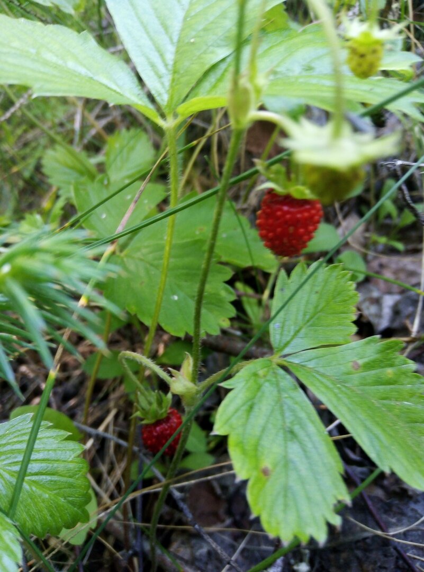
Please compute the straight-line distance between the green strawberry fruit near (332, 181) and the ripe red strawberry near (287, 222).
1.1 inches
Please compute the straight-line distance between the strawberry leaf near (280, 452) and the green sepal near (281, 181).
1.8 inches
Please compute the straight-line distance between the hairy stem near (212, 248) and the spot at (276, 481).
1.5 inches
Please compute the straight-line distance between the spot at (245, 101) and the spot at (315, 339).
2.1 inches
How far back from the lens is the hairy stem near (212, 248)?
4.3 inches
Please report the distance between the lens and the green sepal near (281, 181).
4.3 inches
